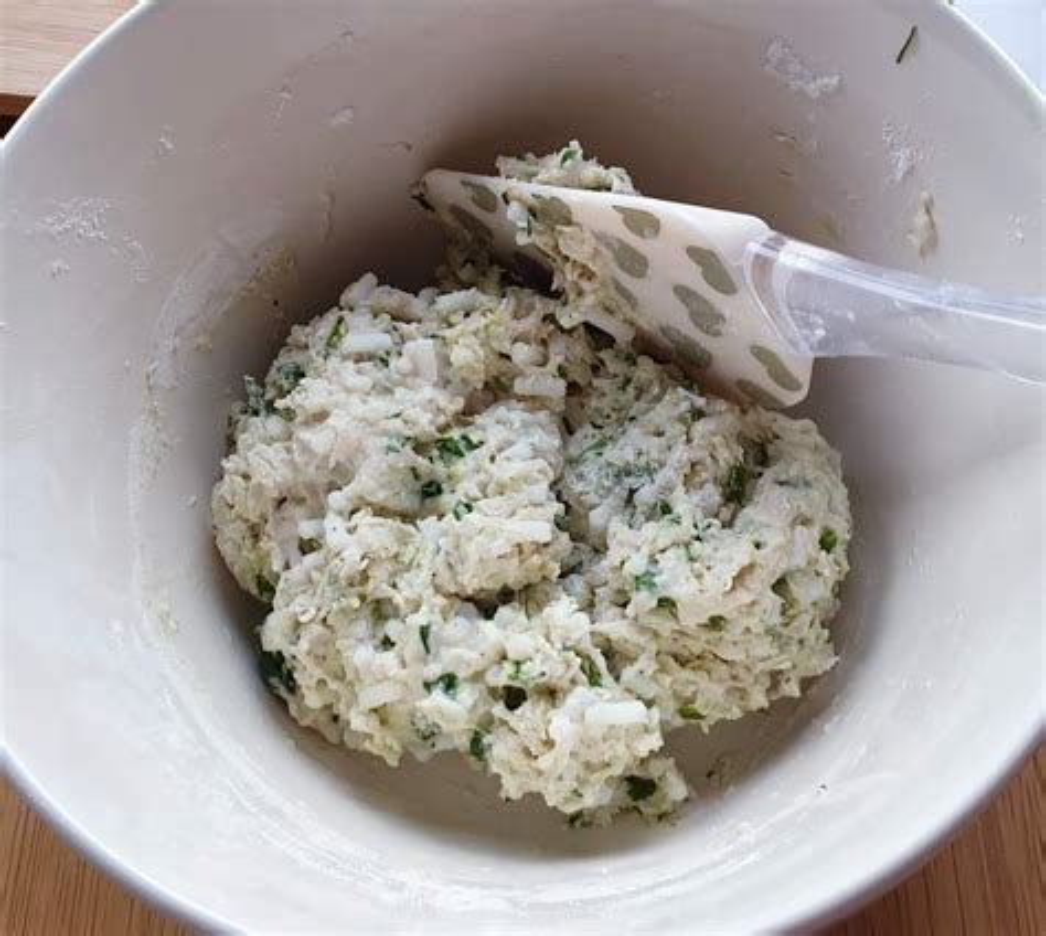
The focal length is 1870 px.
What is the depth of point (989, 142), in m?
0.449
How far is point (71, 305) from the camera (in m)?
0.457
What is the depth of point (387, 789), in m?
0.482
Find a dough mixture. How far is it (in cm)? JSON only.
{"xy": [524, 535], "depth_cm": 46.3}
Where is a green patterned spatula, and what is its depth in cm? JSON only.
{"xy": [733, 285], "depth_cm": 46.0}
